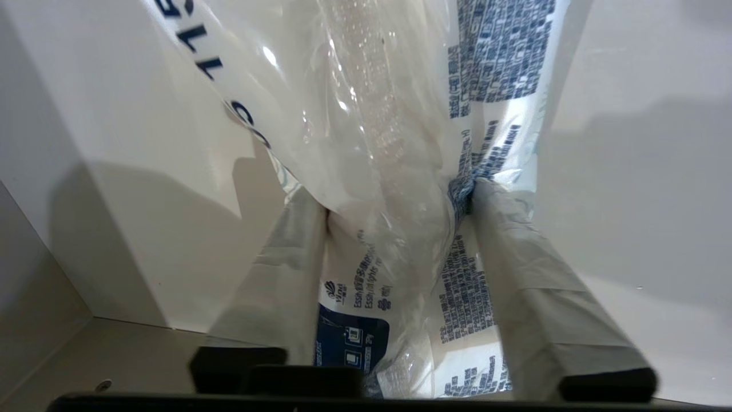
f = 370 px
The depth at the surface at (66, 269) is 20.7 centimeters.
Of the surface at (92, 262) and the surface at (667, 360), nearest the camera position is the surface at (667, 360).
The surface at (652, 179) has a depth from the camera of 11.3 centimeters.
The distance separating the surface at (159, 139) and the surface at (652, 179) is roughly 17.3 centimeters.
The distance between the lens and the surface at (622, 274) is 13.5 centimeters.
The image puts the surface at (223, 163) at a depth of 14.6 centimeters.
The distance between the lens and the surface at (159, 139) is 14.5 centimeters.
